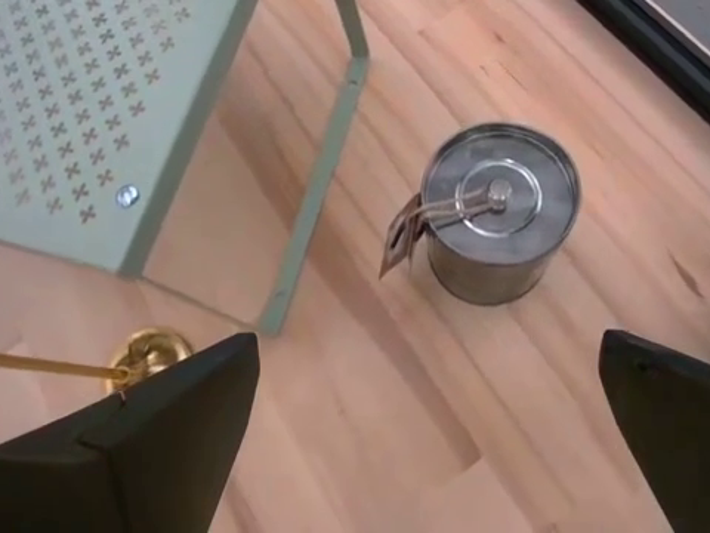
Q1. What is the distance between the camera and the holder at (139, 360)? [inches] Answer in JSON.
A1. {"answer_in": 12.8}

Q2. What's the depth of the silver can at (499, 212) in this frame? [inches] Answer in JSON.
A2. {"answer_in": 9.1}

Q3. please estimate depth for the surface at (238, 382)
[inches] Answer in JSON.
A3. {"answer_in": 3.7}

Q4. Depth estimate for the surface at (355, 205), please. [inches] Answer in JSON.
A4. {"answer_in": 13.4}

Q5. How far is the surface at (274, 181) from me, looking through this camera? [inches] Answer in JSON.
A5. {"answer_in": 14.1}

